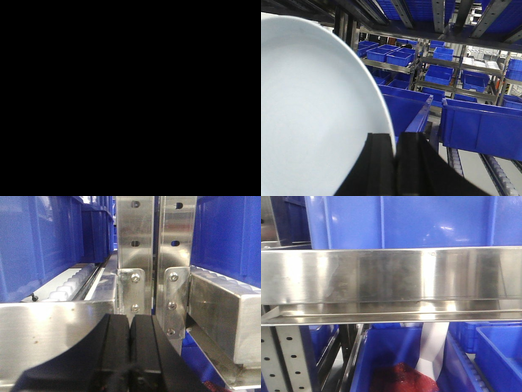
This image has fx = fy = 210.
Operator: What is the direct line distance between the plain white plate seen at (308, 118) and the surface at (440, 158)?
Robot: 118 millimeters.
Operator: Estimate how far from the lens the plain white plate seen at (308, 118) is.
Robot: 171 millimeters.
Operator: Tell me the distance from the viewpoint to the surface at (278, 38).
Robot: 164 millimeters.
Operator: If I drew a straight line from the surface at (472, 133) to the surface at (278, 38), how long would it be?
Robot: 817 millimeters.
Operator: Verify: the surface at (368, 107) has smaller depth from the camera than the surface at (472, 133).
Robot: Yes.
Operator: What distance separates the surface at (507, 28) from the camera?
Robot: 828 millimeters.
